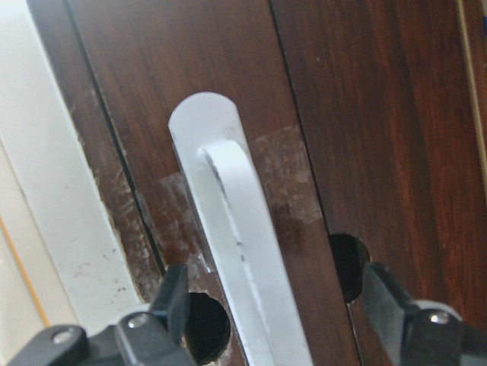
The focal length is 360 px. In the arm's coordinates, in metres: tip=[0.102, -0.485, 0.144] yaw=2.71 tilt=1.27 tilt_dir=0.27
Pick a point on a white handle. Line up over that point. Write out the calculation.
White handle: at (249, 272)
Where the gripper would land: (275, 268)
Gap right in the image ≈ 0.010 m, after correcting for the viewing angle (in raw pixels, the point is left of the landing spot)
Gap up in the image ≈ 0.027 m
Image right, in the arm's axes = (cos(yaw), sin(yaw)) = (cos(2.71), sin(2.71)) = (-0.908, 0.418)
Image up, in the arm's axes = (-sin(yaw), cos(yaw)) = (-0.418, -0.908)
Move = gap right · image right + gap up · image up = 0.010 · (-0.908, 0.418) + 0.027 · (-0.418, -0.908) = (-0.020, -0.020) m
Target = tip + move = (0.102, -0.485) + (-0.020, -0.020) = (0.082, -0.505) m
Distance to move = √((-0.020)² + (-0.020)²) = 0.028 m
Lined up already (within 0.02 m)? 0.028 ≥ 0.02, so no
